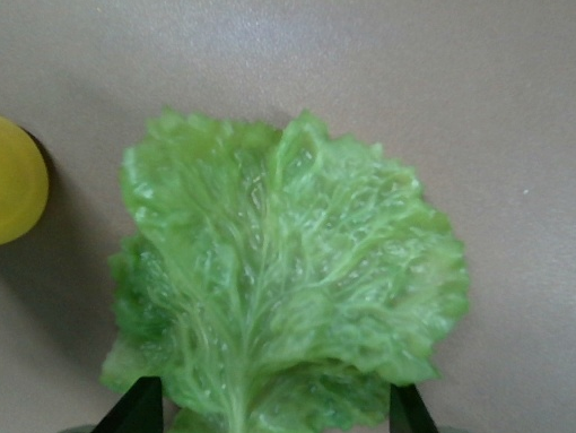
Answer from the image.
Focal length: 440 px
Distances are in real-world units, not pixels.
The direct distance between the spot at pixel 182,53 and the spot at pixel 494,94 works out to 10.4 centimetres.
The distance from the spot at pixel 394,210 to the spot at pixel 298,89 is 5.1 centimetres.
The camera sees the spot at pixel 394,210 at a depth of 13.4 centimetres.
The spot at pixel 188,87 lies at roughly 15.2 centimetres from the camera.
